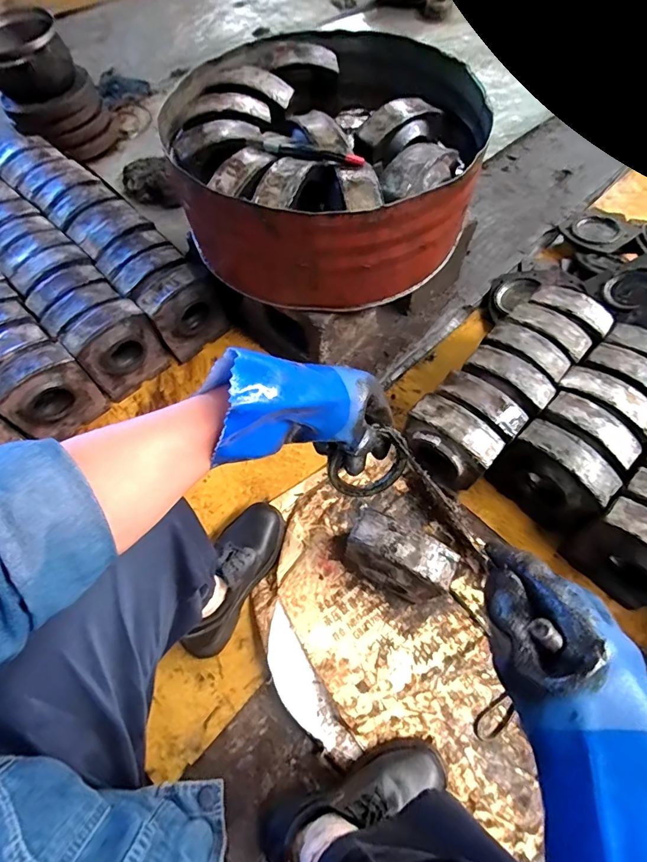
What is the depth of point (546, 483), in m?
0.697
